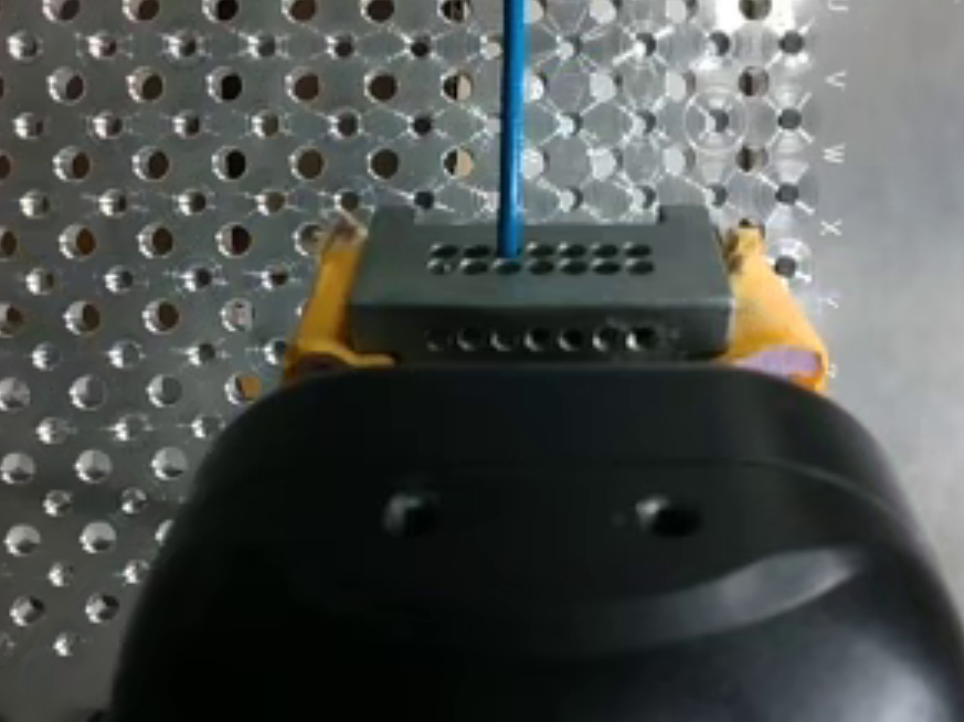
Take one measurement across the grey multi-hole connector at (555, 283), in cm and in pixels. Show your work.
True size ≈ 4.2 cm
Edge pixels: (356, 283), (727, 283)
Size in pixels = 727 - 356 = 371 px
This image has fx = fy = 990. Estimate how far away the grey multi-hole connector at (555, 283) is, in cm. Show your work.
Depth = focal length × true size / size in pixels = 990 × 4.2 / 371 = 11.2 cm
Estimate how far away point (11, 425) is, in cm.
26.6
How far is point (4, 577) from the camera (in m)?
0.27
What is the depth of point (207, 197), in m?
0.26
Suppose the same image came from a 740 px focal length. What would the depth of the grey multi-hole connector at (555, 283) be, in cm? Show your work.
Depth = focal length × true size / size in pixels = 740 × 4.2 / 371 = 8.4 cm
